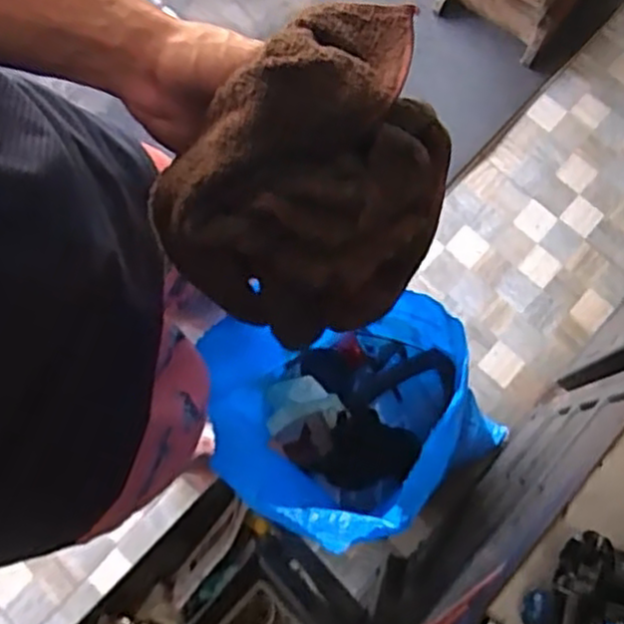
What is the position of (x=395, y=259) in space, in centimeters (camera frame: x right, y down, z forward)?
(5.1, -3.3, 43.8)

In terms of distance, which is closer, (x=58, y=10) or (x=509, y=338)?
(x=58, y=10)

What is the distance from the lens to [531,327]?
1.426 meters

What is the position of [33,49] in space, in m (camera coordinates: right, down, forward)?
(-0.158, -0.152, 0.420)

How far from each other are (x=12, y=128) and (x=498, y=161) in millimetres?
1231

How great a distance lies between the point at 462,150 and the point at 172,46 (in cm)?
120.2

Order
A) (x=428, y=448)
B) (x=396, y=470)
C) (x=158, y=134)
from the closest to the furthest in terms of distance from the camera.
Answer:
1. (x=158, y=134)
2. (x=428, y=448)
3. (x=396, y=470)

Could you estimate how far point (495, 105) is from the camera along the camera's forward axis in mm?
1530

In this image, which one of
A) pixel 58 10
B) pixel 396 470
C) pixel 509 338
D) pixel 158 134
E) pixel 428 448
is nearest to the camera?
pixel 58 10

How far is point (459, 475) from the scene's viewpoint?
53.06 inches

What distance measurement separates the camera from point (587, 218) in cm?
144.9

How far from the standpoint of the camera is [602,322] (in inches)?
54.69

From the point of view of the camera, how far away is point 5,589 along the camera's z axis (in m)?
1.476

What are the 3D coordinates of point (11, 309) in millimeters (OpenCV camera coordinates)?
(-151, -5, 397)

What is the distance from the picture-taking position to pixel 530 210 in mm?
1470

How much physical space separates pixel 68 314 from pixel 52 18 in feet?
0.555

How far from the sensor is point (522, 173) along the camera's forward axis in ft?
4.914

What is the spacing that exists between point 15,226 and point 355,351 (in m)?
0.854

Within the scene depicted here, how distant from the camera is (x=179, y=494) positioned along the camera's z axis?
1.472 m

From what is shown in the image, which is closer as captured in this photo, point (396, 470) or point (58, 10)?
point (58, 10)

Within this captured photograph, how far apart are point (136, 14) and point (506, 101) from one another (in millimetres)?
1278

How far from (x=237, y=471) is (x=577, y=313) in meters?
0.843

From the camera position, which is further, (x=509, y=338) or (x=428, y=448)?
(x=509, y=338)
